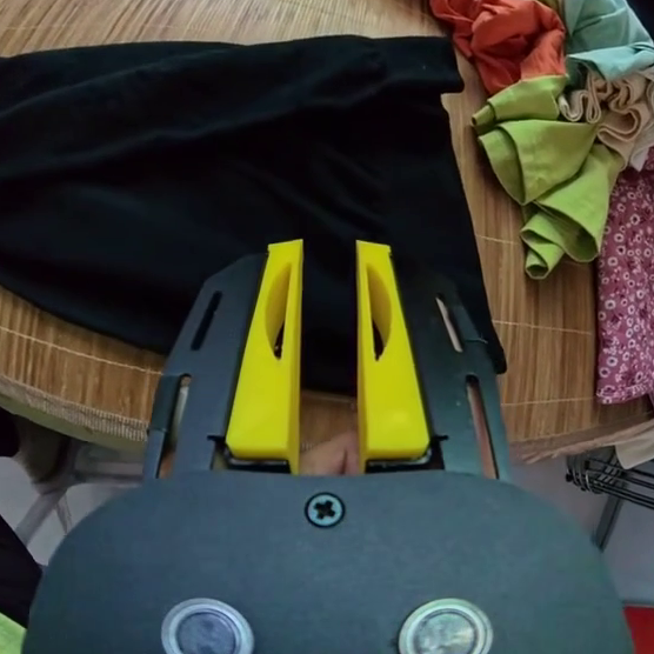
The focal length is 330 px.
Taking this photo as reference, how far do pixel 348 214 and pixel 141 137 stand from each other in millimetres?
206

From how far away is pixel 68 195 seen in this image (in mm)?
226

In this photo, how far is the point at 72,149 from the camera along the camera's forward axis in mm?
218

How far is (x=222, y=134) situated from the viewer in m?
0.250

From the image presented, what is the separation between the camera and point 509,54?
32.0cm

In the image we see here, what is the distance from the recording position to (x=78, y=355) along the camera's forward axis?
252 millimetres

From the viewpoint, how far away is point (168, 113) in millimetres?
234

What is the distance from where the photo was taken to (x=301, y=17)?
282 millimetres

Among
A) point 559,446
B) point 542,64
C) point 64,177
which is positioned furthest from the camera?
point 559,446

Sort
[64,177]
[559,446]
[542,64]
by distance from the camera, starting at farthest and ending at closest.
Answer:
[559,446], [542,64], [64,177]

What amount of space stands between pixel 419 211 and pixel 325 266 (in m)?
0.115

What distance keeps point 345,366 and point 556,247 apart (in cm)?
28.1

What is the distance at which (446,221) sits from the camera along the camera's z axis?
31.4 centimetres

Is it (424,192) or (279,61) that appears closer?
(279,61)

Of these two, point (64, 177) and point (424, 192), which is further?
point (424, 192)

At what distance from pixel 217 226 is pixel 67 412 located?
226 millimetres

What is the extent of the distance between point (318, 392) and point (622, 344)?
1.379 ft

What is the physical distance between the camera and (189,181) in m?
0.254

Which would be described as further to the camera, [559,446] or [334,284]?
[559,446]

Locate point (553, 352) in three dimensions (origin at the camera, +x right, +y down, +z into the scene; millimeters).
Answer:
(285, 43, 361)

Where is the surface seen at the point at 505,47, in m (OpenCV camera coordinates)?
(0.258, -0.383, 0.310)

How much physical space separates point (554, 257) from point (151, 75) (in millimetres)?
466

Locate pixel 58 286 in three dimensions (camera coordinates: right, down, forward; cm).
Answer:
(-24.0, -2.5, 23.6)
